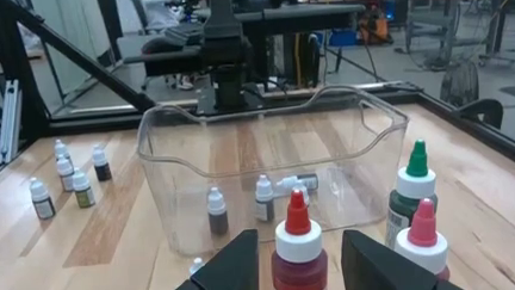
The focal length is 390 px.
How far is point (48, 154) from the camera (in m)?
0.629
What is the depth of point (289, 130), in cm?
43.4
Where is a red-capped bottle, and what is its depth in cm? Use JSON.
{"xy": [301, 259], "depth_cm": 22.0}
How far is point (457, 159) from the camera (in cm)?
52.0
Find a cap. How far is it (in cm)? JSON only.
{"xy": [216, 201], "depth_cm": 31.9}
